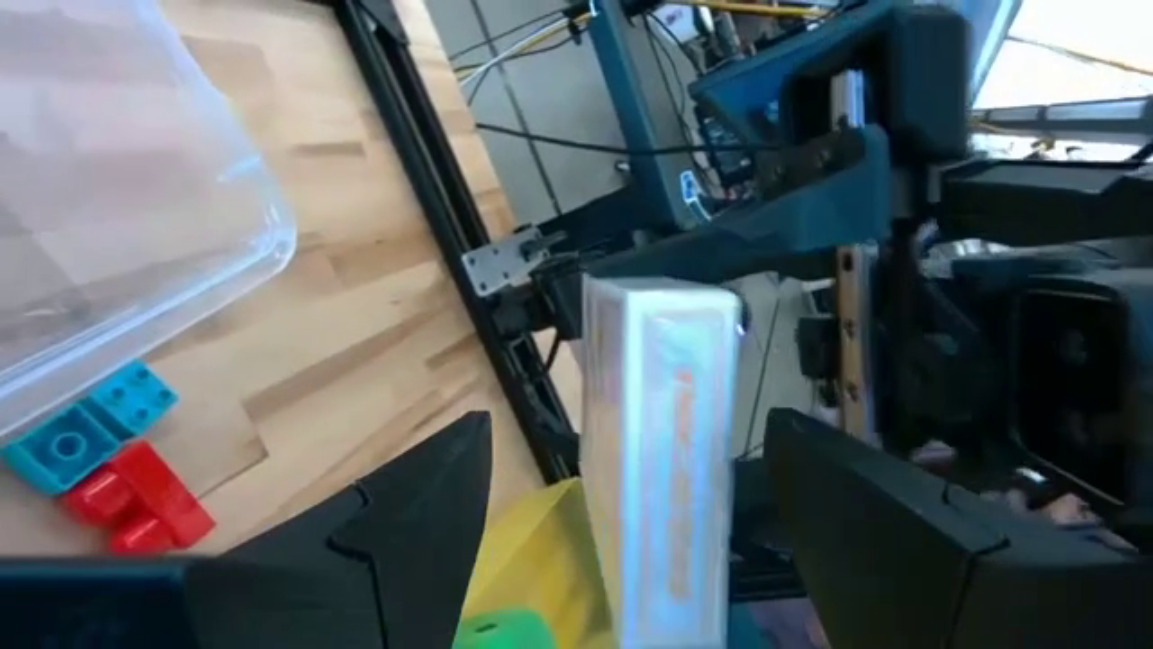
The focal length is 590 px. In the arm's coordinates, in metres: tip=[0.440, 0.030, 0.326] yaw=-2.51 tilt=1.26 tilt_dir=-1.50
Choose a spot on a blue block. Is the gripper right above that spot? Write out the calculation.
Blue block: pixel (74, 442)
Spot straight below the gripper: (635, 431)
Error right in the image ≈ 0.010 m (measured parallel to the ground, though from here the point appears left of the landing spot)
Error up in the image ≈ 0.071 m
Image right, in the arm's axes = (cos(yaw), sin(yaw)) = (cos(-2.51), sin(-2.51)) = (-0.807, -0.590)
Image up, in the arm's axes = (-sin(yaw), cos(yaw)) = (0.590, -0.807)
Move = error right × image right + error up × image up = 0.010 × (-0.807, -0.590) + 0.071 × (0.590, -0.807) = (0.034, -0.063) m
New position = tip + move = (0.440, 0.030) + (0.034, -0.063) = (0.474, -0.033) m
Length of the move = √(0.034² + (-0.063)²) = 0.072 m
Lined up (within 0.02 m)? 0.072 ≥ 0.02, so no
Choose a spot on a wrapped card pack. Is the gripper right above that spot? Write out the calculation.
Wrapped card pack: pixel (665, 449)
Spot straight below the gripper: (635, 431)
Error right in the image ≈ -0.002 m
Error up in the image ≈ -0.005 m
Image right, in the arm's axes = (cos(yaw), sin(yaw)) = (cos(-2.51), sin(-2.51)) = (-0.807, -0.590)
Image up, in the arm's axes = (-sin(yaw), cos(yaw)) = (0.590, -0.807)
Move = error right × image right + error up × image up = -0.002 × (-0.807, -0.590) + (-0.005) × (0.590, -0.807) = (-0.001, 0.005) m
New position = tip + move = (0.440, 0.030) + (-0.001, 0.005) = (0.439, 0.035) m
Length of the move = √((-0.001)² + 0.005²) = 0.005 m
Lined up (within 0.02 m)? 0.005 < 0.02, so yes
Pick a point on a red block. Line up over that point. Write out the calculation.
Red block: pixel (134, 505)
Spot straight below the gripper: (635, 431)
Error right in the image ≈ 0.046 m (measured parallel to the ground, though from here the point appears left of the landing spot)
Error up in the image ≈ 0.047 m (measured parallel to the ground, though from here the point appears below the landing spot)
Image right, in the arm's axes = (cos(yaw), sin(yaw)) = (cos(-2.51), sin(-2.51)) = (-0.807, -0.590)
Image up, in the arm's axes = (-sin(yaw), cos(yaw)) = (0.590, -0.807)
Move = error right × image right + error up × image up = 0.046 × (-0.807, -0.590) + 0.047 × (0.590, -0.807) = (-0.009, -0.065) m
New position = tip + move = (0.440, 0.030) + (-0.009, -0.065) = (0.431, -0.035) m
Length of the move = √((-0.009)² + (-0.065)²) = 0.066 m
Lined up before the move (within 0.02 m)? 0.066 ≥ 0.02, so no
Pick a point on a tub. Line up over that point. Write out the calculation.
Tub: pixel (125, 215)
Spot straight below the gripper: (635, 431)
Error right in the image ≈ -0.017 m
Error up in the image ≈ 0.217 m
Image right, in the arm's axes = (cos(yaw), sin(yaw)) = (cos(-2.51), sin(-2.51)) = (-0.807, -0.590)
Image up, in the arm's axes = (-sin(yaw), cos(yaw)) = (0.590, -0.807)
Move = error right × image right + error up × image up = -0.017 × (-0.807, -0.590) + 0.217 × (0.590, -0.807) = (0.142, -0.165) m
New position = tip + move = (0.440, 0.030) + (0.142, -0.165) = (0.582, -0.135) m
Length of the move = √(0.142² + (-0.165)²) = 0.218 m
Lined up before the move (within 0.02 m)? 0.218 ≥ 0.02, so no
